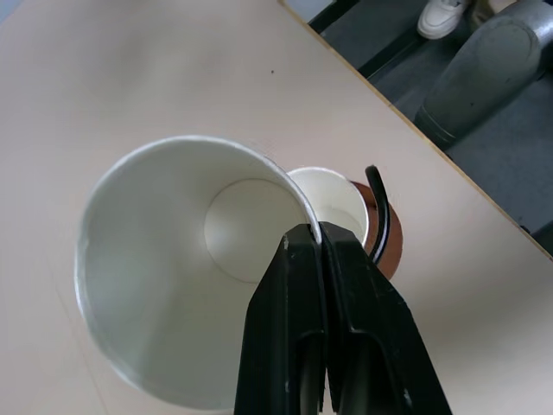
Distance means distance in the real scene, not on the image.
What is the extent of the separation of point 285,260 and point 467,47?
453 millimetres

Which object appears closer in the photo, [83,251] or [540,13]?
[83,251]

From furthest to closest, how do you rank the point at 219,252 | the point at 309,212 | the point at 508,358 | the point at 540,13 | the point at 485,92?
the point at 485,92
the point at 540,13
the point at 508,358
the point at 219,252
the point at 309,212

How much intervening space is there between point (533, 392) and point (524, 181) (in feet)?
2.747

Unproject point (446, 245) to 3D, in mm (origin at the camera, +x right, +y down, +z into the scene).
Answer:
(139, 30, 278)

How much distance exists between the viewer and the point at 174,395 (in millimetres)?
91

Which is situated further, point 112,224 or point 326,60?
point 326,60

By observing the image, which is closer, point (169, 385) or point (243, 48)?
point (169, 385)

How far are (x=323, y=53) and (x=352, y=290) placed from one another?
0.327 meters

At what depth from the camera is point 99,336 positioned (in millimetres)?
95

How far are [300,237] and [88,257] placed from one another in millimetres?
64

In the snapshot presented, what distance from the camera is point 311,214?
0.088m

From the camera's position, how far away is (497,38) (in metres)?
0.365

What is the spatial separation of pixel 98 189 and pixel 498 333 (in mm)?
291

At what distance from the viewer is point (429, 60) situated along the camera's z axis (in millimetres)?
924

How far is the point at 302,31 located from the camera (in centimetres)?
35.3

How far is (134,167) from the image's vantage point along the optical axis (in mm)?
97

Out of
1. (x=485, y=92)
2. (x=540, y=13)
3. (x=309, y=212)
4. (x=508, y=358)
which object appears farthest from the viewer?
(x=485, y=92)

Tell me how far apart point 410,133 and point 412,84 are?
728 mm

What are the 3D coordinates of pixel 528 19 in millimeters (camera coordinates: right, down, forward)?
(253, -191, 339)

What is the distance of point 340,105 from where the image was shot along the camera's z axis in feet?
1.071

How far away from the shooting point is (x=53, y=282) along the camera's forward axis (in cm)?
39.8

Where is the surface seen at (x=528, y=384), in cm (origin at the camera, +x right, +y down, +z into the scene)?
(18.4, 12.8, 24.6)
